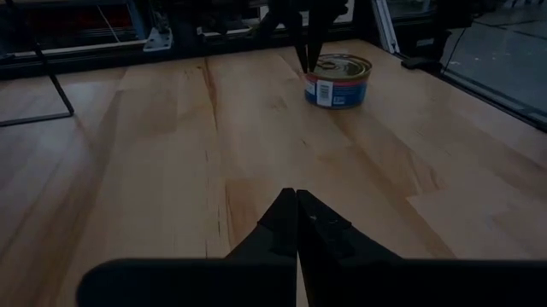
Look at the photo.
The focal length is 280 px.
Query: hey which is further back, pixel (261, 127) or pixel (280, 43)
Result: Pixel (280, 43) is deeper.
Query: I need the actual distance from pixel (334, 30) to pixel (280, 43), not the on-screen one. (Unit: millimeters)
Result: Looks like 121 millimetres.
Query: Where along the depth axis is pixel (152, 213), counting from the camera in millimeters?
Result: 216 millimetres, roughly.
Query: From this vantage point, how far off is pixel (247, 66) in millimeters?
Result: It's 468 millimetres away.
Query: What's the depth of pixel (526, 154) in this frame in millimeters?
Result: Roughly 257 millimetres.
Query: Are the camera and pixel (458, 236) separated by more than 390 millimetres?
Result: no
